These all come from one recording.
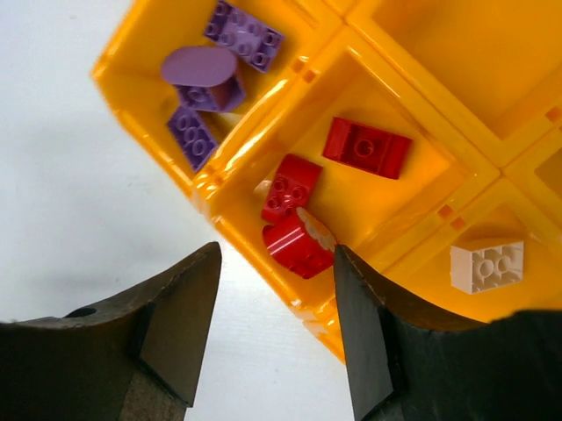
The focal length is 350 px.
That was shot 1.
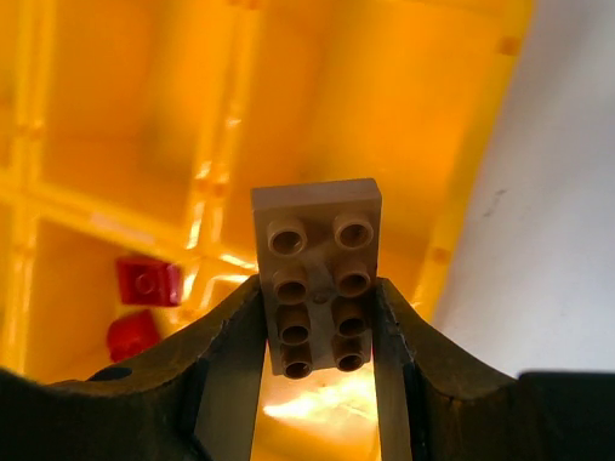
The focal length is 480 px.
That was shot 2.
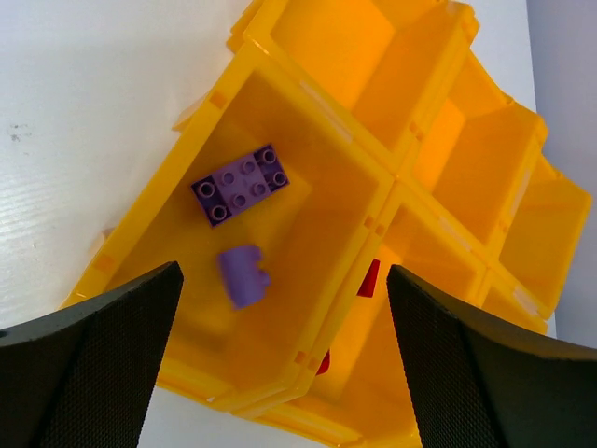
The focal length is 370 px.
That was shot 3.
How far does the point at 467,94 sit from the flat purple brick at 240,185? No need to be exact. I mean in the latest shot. The actual distance between the flat purple brick at 240,185 and the point at 467,94 is close to 0.24 m.
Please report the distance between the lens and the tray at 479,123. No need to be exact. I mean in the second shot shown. Judging by eye, the tray at 479,123 is 0.19 m from the camera.
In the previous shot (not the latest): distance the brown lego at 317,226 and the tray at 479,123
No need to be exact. The segment joining the brown lego at 317,226 and the tray at 479,123 has a length of 0.10 m.
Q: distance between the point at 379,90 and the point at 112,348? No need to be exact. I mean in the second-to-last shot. Between the point at 379,90 and the point at 112,348, the distance is 0.26 m.
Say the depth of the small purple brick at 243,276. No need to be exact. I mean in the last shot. Judging by eye, the small purple brick at 243,276 is 0.24 m from the camera.
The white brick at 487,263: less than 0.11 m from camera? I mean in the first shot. no
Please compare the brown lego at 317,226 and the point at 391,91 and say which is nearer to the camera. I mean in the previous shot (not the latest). Between the point at 391,91 and the brown lego at 317,226, the nearer to the camera turns out to be the brown lego at 317,226.
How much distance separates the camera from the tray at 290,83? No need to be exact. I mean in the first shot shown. The estimated depth of the tray at 290,83 from the camera is 0.20 m.
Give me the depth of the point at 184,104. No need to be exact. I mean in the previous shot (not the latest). The distance from the camera to the point at 184,104 is 0.32 m.
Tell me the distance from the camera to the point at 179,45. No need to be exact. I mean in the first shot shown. Measured from the camera, the point at 179,45 is 0.27 m away.
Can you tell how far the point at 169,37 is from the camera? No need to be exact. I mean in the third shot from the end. Measured from the camera, the point at 169,37 is 0.26 m away.
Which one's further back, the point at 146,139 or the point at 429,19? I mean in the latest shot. Ranking the point at 146,139 and the point at 429,19 by depth, the farther comes out as the point at 429,19.
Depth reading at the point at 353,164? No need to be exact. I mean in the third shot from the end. Looking through the camera, the point at 353,164 is about 0.26 m away.
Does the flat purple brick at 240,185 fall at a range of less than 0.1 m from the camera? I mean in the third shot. no
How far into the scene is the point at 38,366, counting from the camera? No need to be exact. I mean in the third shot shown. The estimated depth of the point at 38,366 from the camera is 0.07 m.
